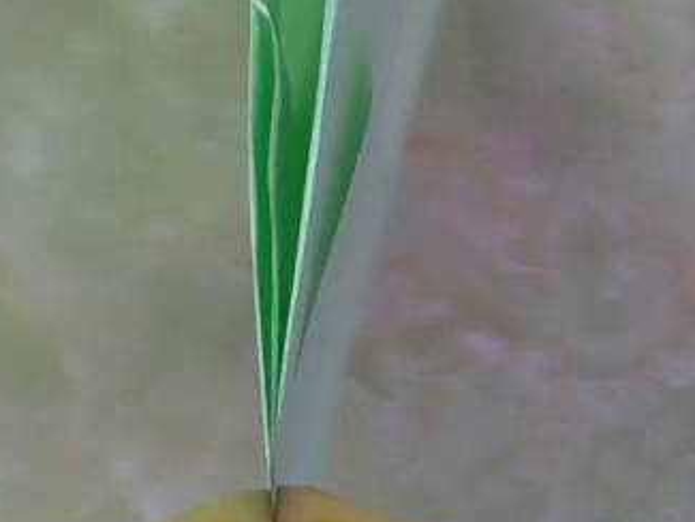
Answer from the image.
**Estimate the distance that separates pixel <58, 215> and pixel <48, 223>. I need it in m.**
~0.003 metres

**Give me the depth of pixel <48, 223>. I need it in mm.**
~158 millimetres

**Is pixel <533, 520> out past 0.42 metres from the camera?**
No

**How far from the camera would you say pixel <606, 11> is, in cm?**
~24.4 centimetres

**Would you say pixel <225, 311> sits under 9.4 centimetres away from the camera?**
No

